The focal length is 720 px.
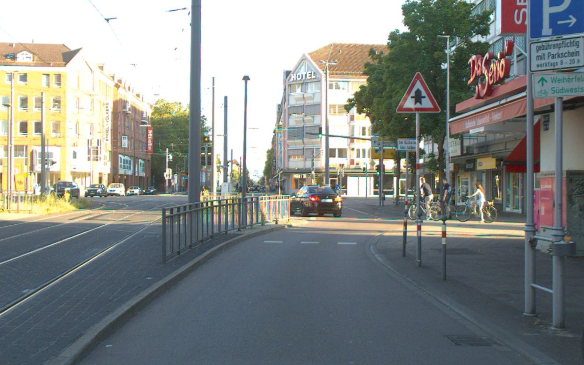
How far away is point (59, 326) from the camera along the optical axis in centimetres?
723

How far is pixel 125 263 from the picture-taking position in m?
12.9

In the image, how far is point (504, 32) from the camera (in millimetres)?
16746

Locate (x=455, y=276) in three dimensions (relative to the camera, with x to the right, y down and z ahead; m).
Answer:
(2.76, 1.51, 12.08)

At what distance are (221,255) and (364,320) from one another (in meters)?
7.49

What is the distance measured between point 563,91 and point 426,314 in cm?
295

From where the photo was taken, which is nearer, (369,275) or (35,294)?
(35,294)

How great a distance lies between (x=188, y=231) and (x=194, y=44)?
6333 millimetres

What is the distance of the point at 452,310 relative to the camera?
9072 millimetres

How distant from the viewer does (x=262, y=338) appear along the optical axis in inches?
290

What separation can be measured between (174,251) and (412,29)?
87.6 feet

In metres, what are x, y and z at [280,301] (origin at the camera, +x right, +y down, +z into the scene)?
(-0.15, 1.51, 9.58)

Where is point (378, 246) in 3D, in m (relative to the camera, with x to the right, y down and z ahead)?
(2.18, 1.54, 18.04)

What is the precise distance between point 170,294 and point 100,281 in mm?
1172

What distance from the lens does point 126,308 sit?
826 centimetres

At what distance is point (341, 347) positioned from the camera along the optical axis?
6.92 meters

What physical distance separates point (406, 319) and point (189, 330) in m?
2.54

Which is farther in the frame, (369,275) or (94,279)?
(369,275)

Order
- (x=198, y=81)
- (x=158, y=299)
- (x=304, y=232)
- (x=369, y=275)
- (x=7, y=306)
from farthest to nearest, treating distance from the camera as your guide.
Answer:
(x=304, y=232), (x=198, y=81), (x=369, y=275), (x=158, y=299), (x=7, y=306)

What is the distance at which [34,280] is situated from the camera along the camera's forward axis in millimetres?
10754

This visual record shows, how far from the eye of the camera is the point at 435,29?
36.6 m

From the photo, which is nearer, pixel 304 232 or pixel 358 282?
pixel 358 282

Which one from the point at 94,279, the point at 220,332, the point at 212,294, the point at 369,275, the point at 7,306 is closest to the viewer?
the point at 220,332
